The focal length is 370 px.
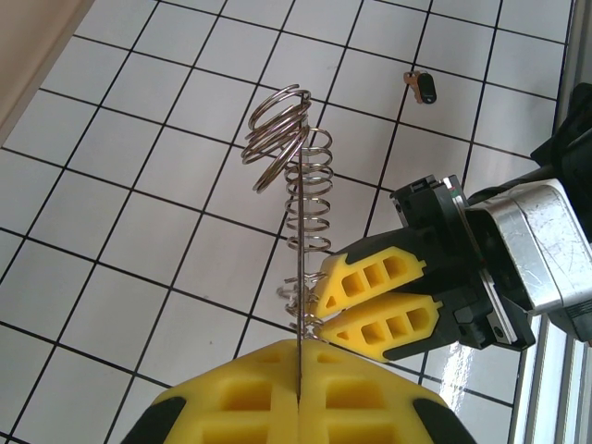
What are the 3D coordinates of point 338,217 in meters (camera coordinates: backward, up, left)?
(-0.453, 0.008, -0.054)

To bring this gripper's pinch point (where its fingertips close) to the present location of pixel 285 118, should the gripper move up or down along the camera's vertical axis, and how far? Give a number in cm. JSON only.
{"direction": "up", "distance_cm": 6.3}

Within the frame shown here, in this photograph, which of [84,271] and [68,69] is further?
[68,69]

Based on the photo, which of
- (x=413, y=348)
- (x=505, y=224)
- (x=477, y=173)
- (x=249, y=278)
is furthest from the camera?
(x=477, y=173)

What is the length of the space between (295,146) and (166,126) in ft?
1.484

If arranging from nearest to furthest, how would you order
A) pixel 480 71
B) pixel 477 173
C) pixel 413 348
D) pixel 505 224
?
pixel 505 224
pixel 413 348
pixel 477 173
pixel 480 71

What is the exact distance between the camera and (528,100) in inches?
19.58

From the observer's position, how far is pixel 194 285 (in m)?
0.432

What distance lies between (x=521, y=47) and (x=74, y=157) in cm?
64.6

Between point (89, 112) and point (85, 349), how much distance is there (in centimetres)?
31.6

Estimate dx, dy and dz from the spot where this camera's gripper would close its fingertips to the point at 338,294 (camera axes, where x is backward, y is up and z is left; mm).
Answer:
(-93, -2, -21)

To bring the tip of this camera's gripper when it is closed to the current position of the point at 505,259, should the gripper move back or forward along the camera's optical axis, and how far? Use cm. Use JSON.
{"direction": "forward", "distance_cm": 4.3}

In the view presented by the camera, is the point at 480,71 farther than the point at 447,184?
Yes

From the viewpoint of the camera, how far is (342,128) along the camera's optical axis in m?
0.490

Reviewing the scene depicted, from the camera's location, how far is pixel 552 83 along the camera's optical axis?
50.5 centimetres

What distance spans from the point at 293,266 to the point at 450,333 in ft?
0.875

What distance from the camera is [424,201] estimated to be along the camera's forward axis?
0.635 ft

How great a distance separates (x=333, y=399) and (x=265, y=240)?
14.84 inches

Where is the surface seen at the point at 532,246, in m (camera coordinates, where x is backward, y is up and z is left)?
(-0.125, -0.008, -0.082)

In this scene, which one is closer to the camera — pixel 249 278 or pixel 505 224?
pixel 505 224

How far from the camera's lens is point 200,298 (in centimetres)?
42.7

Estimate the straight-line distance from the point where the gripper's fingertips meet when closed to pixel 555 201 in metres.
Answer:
0.101

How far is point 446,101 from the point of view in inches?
19.67

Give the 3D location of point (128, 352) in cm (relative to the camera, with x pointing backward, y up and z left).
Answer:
(-41.1, -14.6, 18.8)

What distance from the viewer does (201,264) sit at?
1.442 ft

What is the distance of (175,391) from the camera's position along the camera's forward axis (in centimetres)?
6.7

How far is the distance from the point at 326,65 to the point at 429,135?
0.581ft
